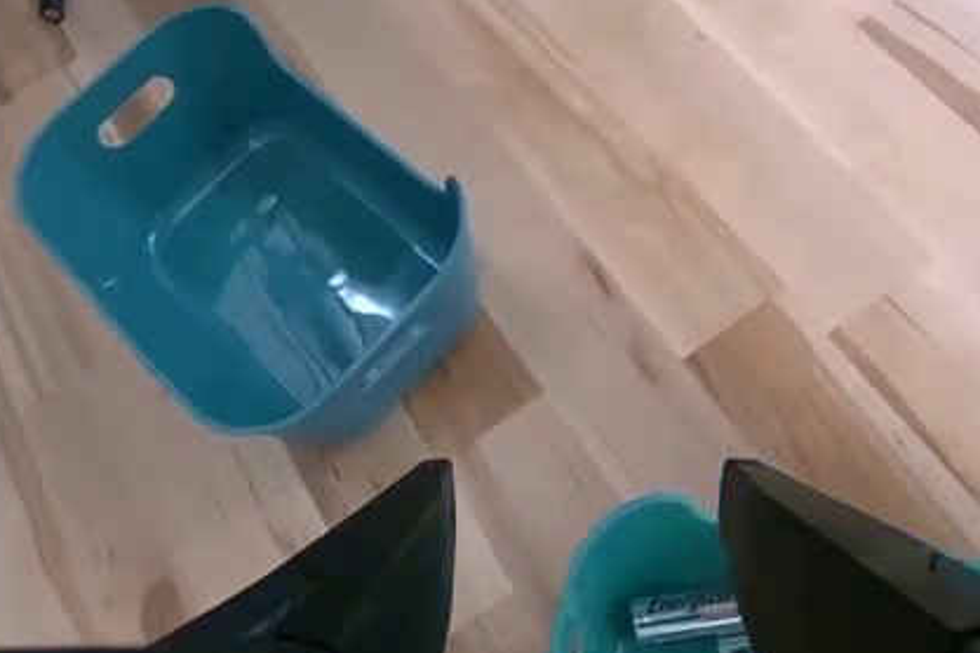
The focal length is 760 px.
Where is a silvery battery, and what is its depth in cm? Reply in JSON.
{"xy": [682, 616], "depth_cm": 22.3}
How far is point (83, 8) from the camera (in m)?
0.369
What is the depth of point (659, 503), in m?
0.188
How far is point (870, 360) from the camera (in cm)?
24.8
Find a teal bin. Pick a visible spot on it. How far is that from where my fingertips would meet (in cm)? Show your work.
Where the fingertips would meet: pixel (603, 490), depth: about 10.9 cm
Teal bin: pixel (259, 243), depth: about 30.1 cm
Forward = object depth - fingertip depth = 30.1 - 10.9 = 19.2 cm
Right of the fingertips: about -11.7 cm
Down from the fingertips: about -6.5 cm
Distance = sqrt(forward^2 + right^2 + down^2) = sqrt(19.2^2 + (-11.7)^2 + (-6.5)^2) = 23.4 cm
